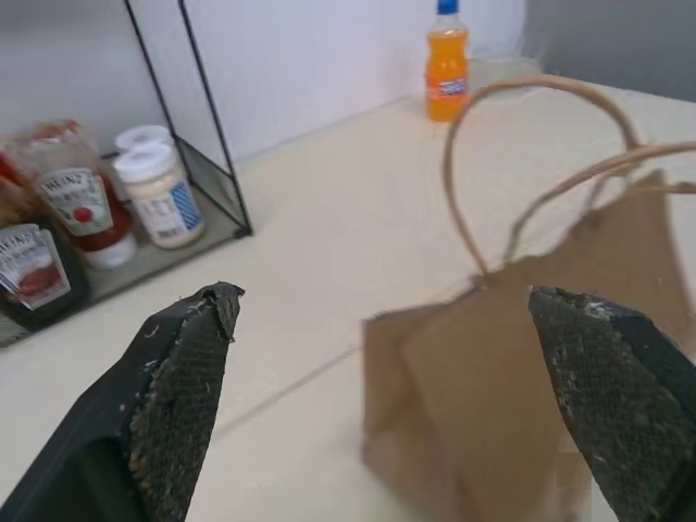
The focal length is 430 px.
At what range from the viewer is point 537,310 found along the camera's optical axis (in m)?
0.101

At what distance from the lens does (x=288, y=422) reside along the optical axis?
0.288m

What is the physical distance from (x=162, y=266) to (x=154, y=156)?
11.2 centimetres

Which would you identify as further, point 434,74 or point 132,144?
point 434,74

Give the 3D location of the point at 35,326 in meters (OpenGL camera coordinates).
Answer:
(-0.286, -0.058, -0.388)

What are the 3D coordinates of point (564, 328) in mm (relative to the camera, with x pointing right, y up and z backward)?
(44, -13, -88)

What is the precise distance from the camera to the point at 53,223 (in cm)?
37.2

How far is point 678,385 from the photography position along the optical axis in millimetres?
61

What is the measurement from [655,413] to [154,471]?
74mm

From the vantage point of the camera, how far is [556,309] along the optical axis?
0.092 m

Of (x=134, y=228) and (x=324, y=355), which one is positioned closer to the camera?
(x=324, y=355)

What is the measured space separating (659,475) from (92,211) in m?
0.467

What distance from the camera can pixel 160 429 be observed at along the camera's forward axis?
6.3cm

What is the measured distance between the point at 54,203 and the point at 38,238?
0.057 metres

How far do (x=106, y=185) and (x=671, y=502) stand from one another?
47.7 centimetres

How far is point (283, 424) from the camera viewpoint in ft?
0.941

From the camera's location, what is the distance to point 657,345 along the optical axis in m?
0.069

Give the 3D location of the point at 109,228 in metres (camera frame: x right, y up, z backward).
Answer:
(-0.242, 0.035, -0.433)

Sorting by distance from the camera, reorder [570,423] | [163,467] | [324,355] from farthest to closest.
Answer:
[324,355] > [570,423] > [163,467]

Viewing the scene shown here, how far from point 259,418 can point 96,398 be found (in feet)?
0.816

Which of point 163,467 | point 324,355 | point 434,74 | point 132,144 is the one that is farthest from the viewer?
point 434,74

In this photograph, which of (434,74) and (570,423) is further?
(434,74)

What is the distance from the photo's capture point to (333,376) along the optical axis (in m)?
0.313
